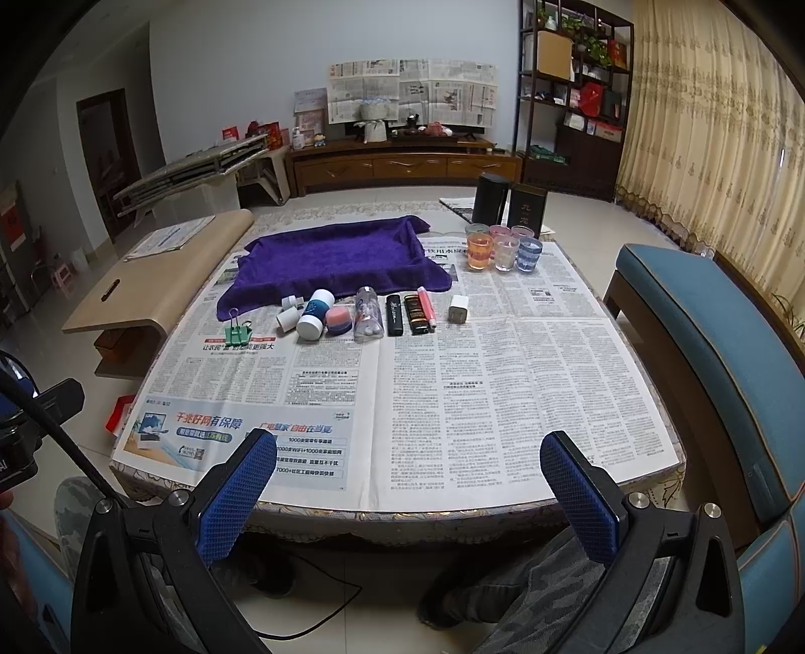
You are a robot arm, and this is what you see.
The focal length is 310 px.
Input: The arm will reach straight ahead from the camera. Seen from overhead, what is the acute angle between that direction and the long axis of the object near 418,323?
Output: 9 degrees.
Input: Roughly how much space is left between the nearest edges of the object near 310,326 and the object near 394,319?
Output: 3in.
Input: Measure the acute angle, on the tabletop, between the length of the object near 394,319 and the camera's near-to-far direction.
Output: 4 degrees.
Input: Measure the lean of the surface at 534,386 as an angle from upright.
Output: 90 degrees.
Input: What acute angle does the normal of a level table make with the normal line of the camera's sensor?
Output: 48 degrees.
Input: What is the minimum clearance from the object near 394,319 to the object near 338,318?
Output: 2in.
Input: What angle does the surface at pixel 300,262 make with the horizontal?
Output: 0 degrees.
